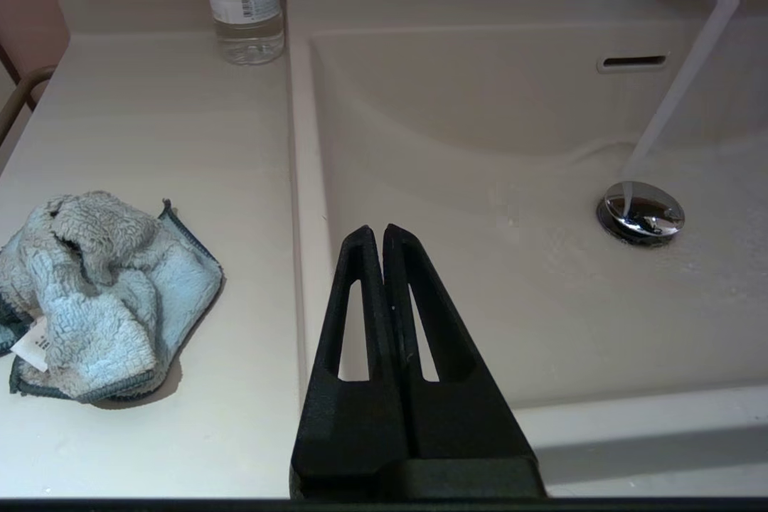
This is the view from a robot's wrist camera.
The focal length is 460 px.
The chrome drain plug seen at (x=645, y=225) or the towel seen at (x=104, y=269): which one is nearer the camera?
The towel
